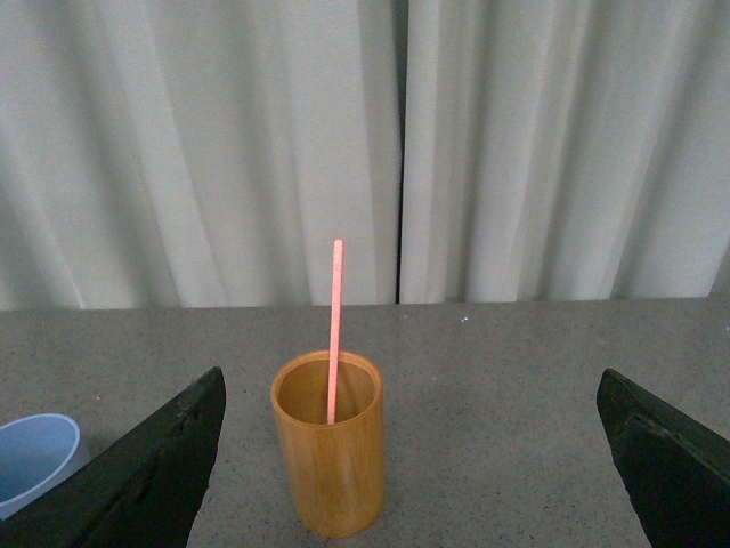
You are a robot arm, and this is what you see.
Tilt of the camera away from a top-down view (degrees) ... 61
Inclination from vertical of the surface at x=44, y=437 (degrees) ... 14
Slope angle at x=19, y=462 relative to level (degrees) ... 76
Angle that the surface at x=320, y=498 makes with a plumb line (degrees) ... 2
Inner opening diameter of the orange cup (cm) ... 7.5
